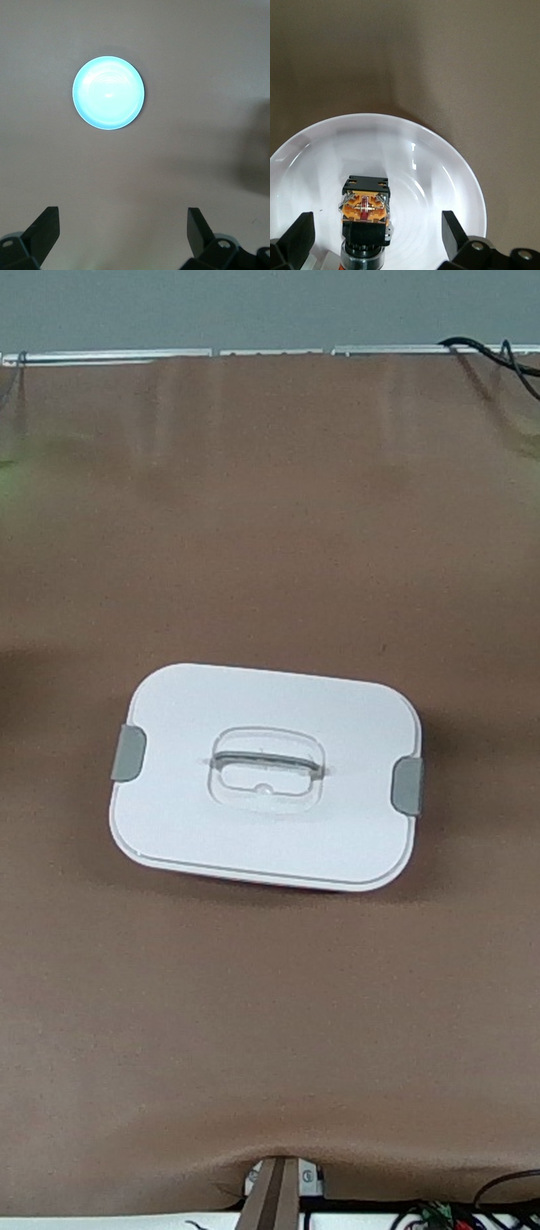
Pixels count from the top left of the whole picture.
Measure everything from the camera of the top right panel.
Relative to where the gripper currently aims, the orange switch at (366, 209) lies 0.8cm left and 0.8cm up.
